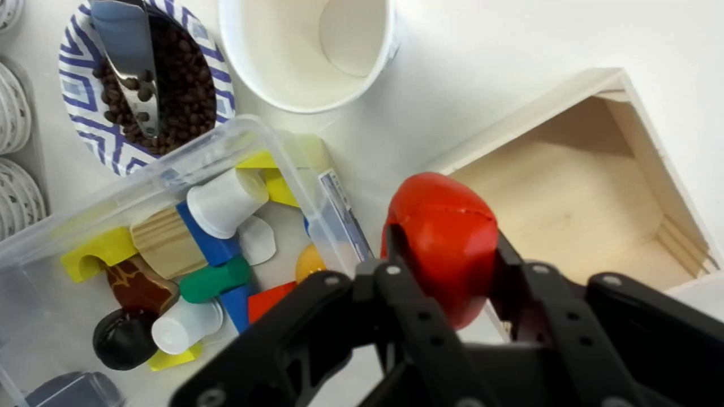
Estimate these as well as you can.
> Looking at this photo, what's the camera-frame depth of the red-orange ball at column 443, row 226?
About 0.143m.
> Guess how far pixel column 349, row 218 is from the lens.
About 0.317m.
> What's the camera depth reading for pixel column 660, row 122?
About 0.269m.
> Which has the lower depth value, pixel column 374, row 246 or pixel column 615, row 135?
Pixel column 615, row 135.
